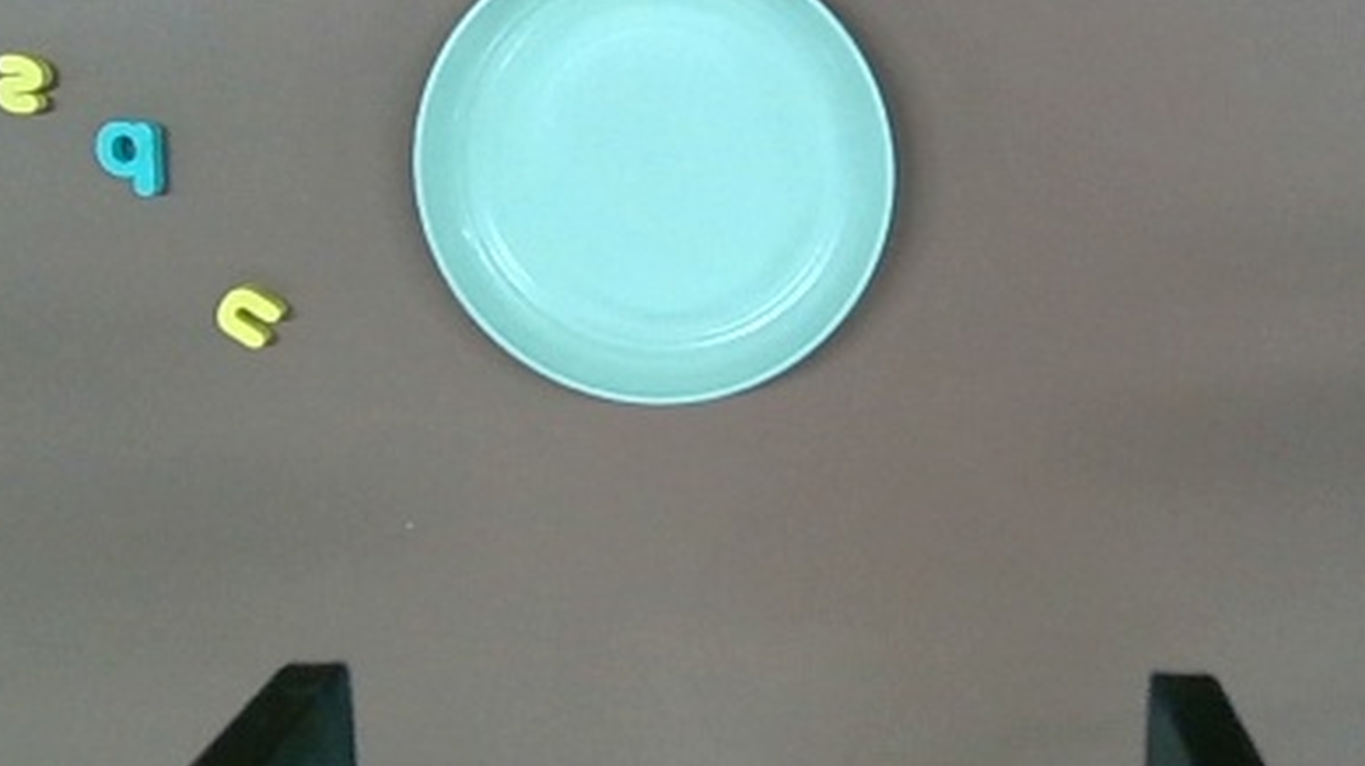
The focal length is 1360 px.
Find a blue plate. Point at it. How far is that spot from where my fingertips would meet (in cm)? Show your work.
Where the fingertips would meet: at (763, 704), depth: about 16.4 cm
Blue plate: at (652, 134), depth: about 57.6 cm
Forward = object depth - fingertip depth = 57.6 - 16.4 = 41.2 cm
Right of the fingertips: about -7.4 cm
Down from the fingertips: about -9.3 cm
Straight-line distance = sqrt(forward^2 + right^2 + down^2) = sqrt(41.2^2 + (-7.4)^2 + (-9.3)^2) = 42.9 cm
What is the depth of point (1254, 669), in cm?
63.3
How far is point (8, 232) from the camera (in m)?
0.591
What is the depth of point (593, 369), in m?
0.587
